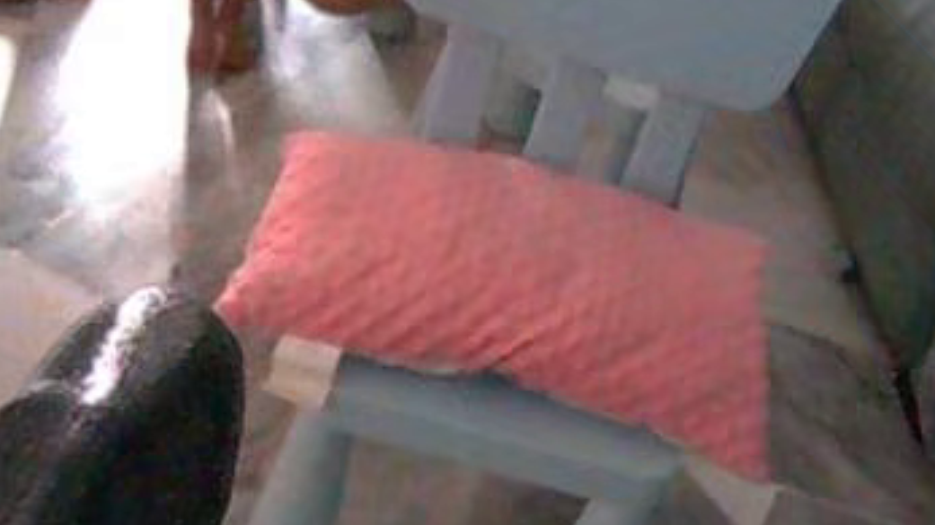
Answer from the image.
<question>So how long's the pillow?
1) 0.59 m
2) 0.39 m</question>
<answer>2</answer>
<question>how far away is the pillow from the camera in this shot
1) 0.80 m
2) 0.40 m</question>
<answer>1</answer>
